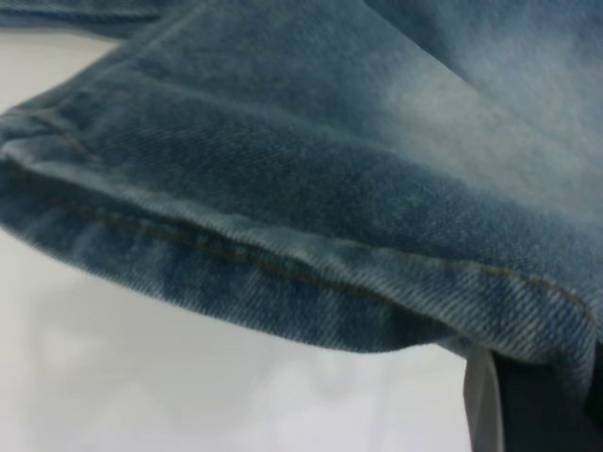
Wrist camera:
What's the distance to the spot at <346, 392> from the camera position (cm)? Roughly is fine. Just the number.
27
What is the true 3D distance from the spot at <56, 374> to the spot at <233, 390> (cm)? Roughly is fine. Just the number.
7
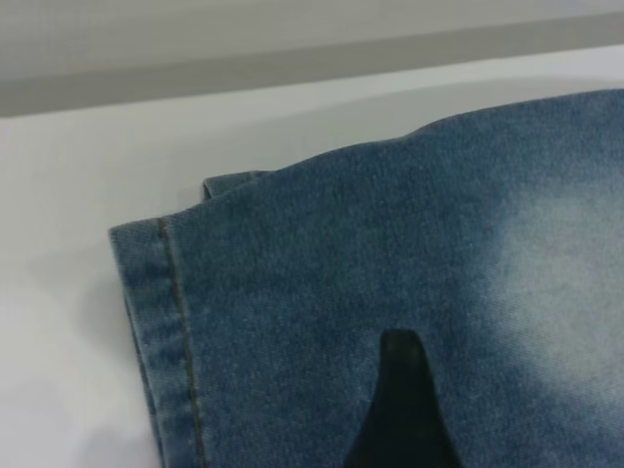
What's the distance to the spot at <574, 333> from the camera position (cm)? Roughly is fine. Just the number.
22
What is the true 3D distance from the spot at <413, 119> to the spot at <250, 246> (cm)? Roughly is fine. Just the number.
10
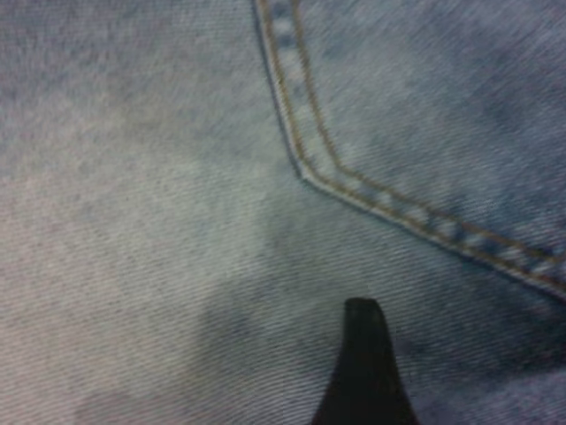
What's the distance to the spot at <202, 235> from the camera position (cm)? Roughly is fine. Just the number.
14
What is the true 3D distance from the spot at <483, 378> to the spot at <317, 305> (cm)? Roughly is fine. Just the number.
4
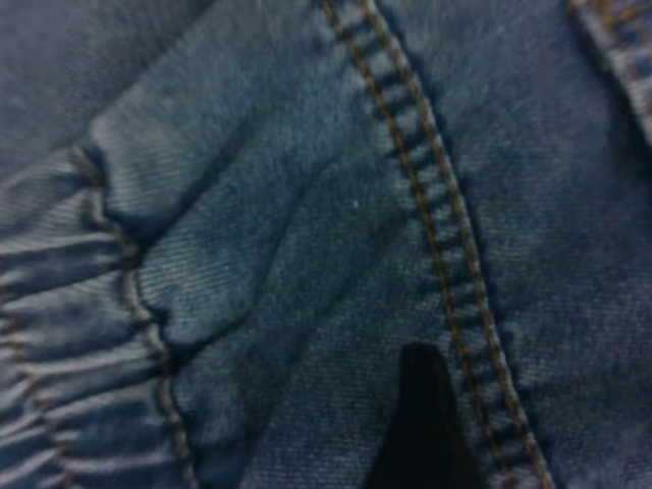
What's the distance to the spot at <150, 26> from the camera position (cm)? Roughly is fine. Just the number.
16
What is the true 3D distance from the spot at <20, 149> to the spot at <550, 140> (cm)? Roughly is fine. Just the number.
13
